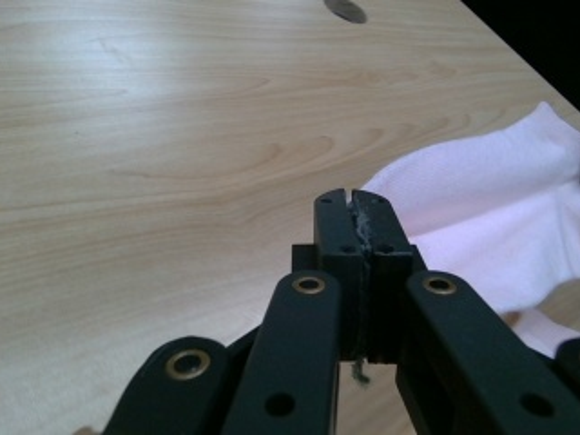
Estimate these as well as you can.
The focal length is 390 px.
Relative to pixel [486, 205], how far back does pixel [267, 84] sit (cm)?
about 11.7 centimetres

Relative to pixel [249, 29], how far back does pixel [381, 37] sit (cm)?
about 7.5 centimetres

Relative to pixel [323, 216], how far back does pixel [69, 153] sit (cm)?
about 9.8 centimetres

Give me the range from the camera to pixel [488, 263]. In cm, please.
about 15.1 centimetres

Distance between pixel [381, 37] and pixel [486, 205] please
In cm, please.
about 28.7 centimetres

